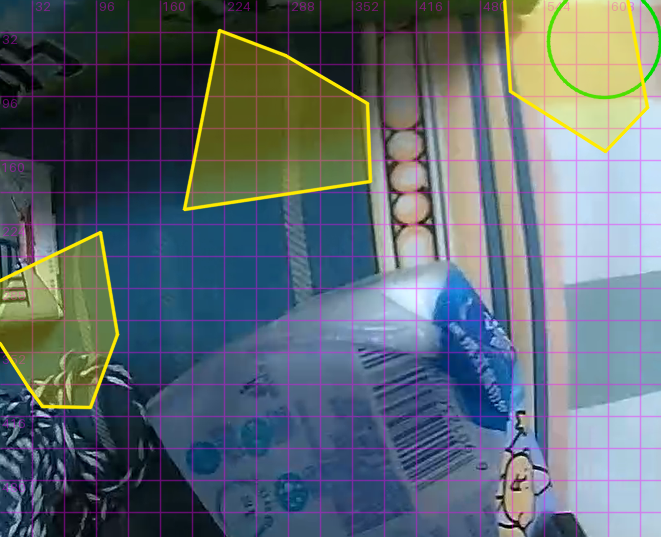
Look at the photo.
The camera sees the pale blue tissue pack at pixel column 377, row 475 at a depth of 8 centimeters.
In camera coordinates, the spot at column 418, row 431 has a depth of 8 centimeters.
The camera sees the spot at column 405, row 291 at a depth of 9 centimeters.
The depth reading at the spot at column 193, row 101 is 12 centimeters.
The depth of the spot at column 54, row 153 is 13 centimeters.
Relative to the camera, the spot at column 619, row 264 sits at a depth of 10 centimeters.
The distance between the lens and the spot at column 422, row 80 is 11 centimeters.
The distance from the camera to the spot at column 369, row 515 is 8 centimeters.
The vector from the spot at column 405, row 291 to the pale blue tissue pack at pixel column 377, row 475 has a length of 3 centimeters.
